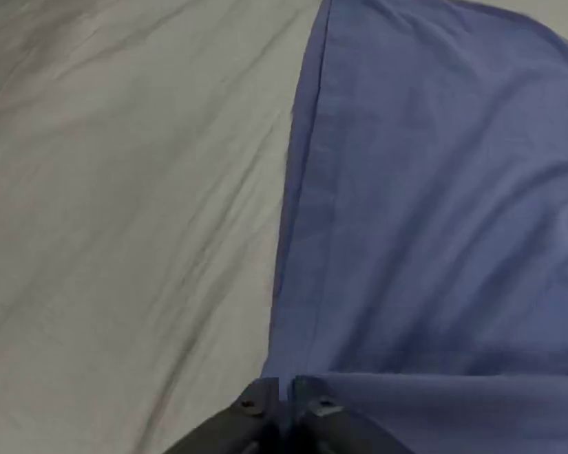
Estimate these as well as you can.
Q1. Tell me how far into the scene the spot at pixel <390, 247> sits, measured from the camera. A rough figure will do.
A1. ~21 cm

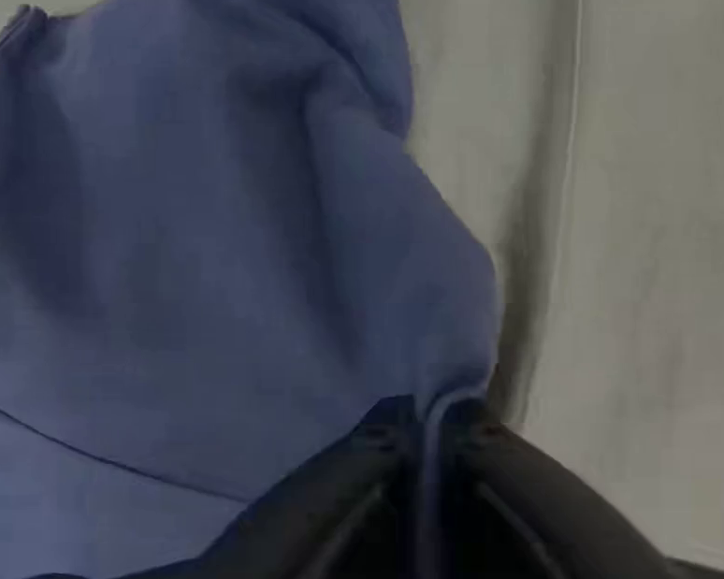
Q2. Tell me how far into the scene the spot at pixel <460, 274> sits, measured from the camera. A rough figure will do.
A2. ~12 cm

